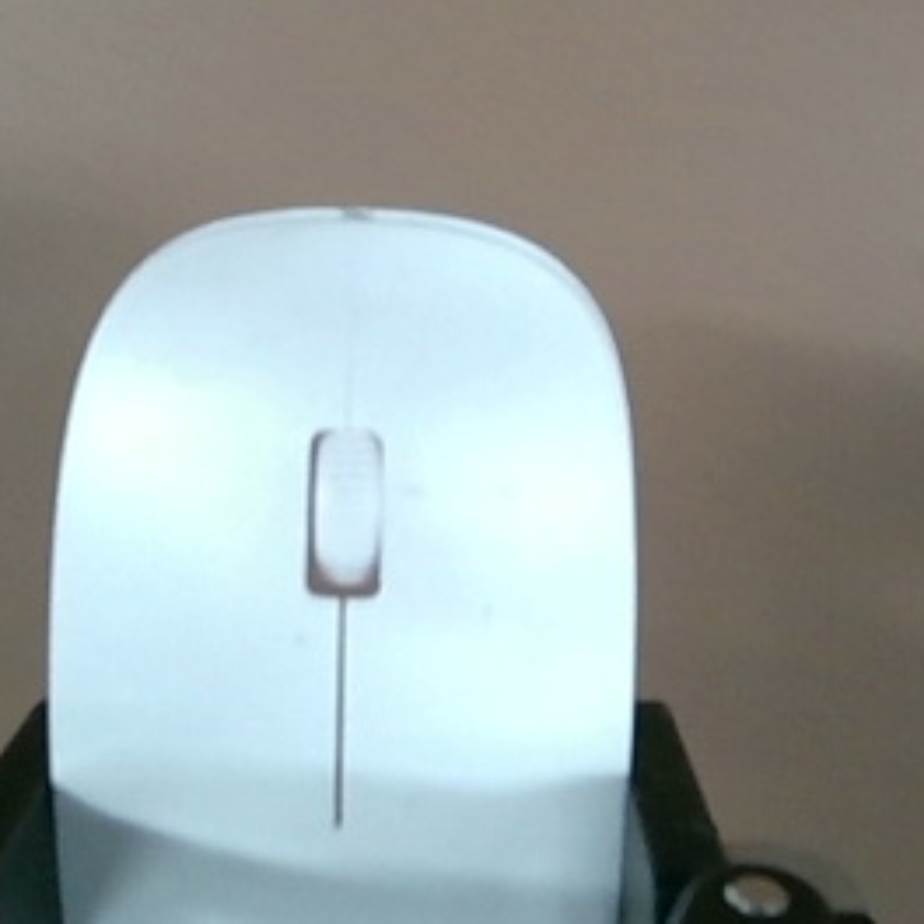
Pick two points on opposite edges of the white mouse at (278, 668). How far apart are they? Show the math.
Real size ~ 5.5 cm
Edges: (50, 668), (631, 668)
Apparent size = 631 - 50 = 581 px
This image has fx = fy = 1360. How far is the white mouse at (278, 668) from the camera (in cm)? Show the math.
Distance from the camera = focal length * real size / apparent size = 1360 * 5.5 / 581 = 12.9 cm
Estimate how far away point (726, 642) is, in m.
0.267
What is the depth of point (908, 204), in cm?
25.8
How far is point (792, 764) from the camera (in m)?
0.267
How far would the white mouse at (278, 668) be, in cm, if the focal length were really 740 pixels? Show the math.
Distance from the camera = focal length * real size / apparent size = 740 * 5.5 / 581 = 7.0 cm
